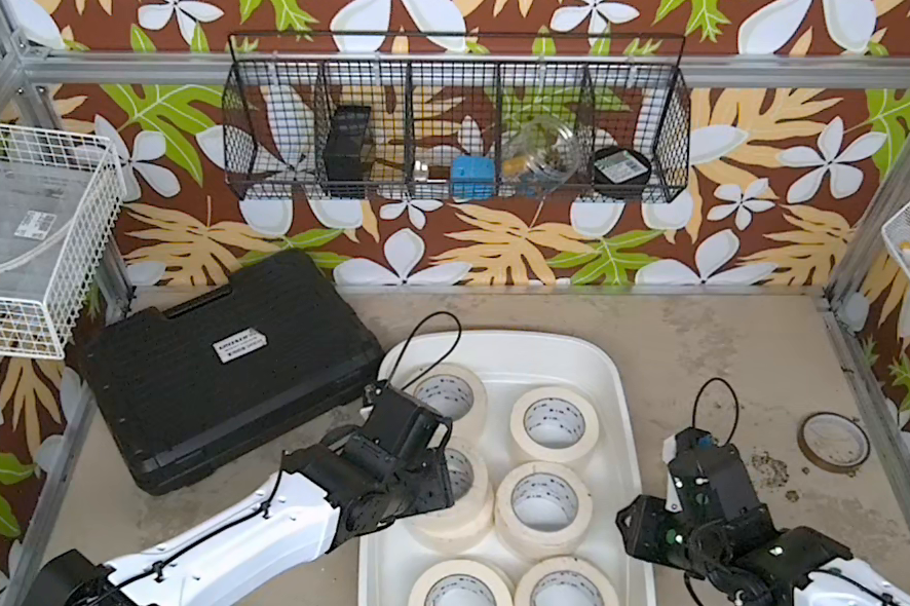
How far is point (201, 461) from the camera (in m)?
0.974
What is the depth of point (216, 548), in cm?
51.4
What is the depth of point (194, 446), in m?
0.969
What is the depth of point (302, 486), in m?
0.602
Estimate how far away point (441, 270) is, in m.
1.254
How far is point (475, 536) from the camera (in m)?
0.927
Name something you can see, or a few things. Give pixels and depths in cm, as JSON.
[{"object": "white plastic storage tray", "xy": [535, 564], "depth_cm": 86.6}, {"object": "black plastic tool case", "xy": [211, 375], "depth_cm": 105.1}, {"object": "blue box in basket", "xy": [474, 176], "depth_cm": 96.9}]
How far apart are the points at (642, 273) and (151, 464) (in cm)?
81.8
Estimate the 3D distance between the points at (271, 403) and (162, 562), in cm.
53.9
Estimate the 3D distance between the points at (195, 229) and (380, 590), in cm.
64.9
